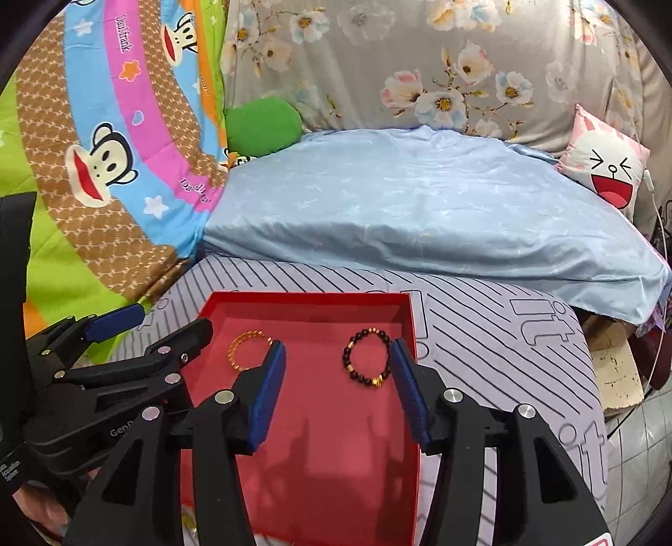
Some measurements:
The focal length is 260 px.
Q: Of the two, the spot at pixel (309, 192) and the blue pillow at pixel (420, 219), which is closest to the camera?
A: blue pillow at pixel (420, 219)
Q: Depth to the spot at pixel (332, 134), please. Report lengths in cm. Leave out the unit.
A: 100.2
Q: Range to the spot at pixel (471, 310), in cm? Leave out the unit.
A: 29.7
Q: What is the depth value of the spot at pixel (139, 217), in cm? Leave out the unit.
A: 41.6
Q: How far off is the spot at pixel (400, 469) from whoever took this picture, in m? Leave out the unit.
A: 0.174
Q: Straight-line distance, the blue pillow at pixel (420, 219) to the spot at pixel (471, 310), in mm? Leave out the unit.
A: 188
